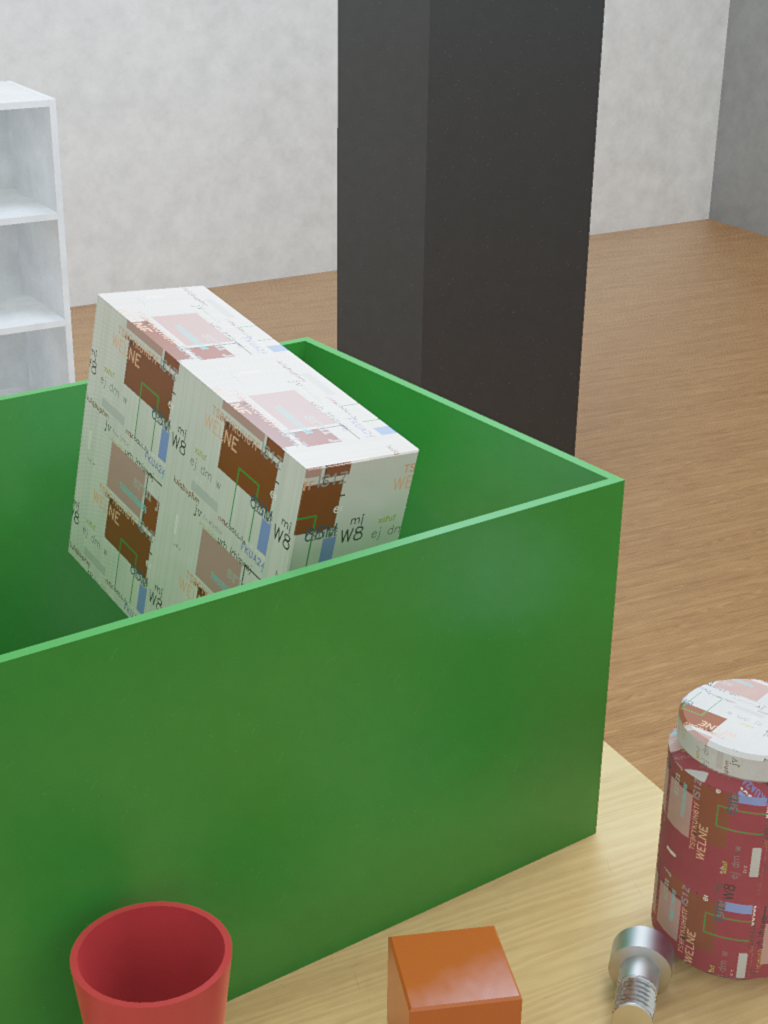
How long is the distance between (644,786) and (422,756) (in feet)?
0.692

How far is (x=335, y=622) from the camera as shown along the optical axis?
0.715 m

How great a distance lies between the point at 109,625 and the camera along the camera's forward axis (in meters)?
0.646

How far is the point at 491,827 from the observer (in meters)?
0.831

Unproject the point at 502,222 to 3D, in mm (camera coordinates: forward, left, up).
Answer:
(2745, -211, 514)

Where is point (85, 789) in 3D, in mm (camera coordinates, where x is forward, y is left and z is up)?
(662, 128, -119)

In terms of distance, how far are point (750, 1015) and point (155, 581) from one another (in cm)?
37.9

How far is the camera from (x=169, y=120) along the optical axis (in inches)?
174.55

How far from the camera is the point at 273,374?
0.799m

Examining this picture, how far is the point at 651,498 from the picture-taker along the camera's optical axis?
10.581ft

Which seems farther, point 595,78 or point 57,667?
point 595,78

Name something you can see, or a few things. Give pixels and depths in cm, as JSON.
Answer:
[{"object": "block", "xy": [451, 979], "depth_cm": 69.7}, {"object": "box", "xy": [219, 456], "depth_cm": 77.3}]

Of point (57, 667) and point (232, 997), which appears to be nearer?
point (57, 667)

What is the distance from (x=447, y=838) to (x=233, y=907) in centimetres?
13.1

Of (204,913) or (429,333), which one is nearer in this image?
(204,913)

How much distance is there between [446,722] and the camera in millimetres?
783

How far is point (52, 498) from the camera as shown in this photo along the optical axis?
944 millimetres

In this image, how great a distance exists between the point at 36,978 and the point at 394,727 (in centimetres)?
20.4
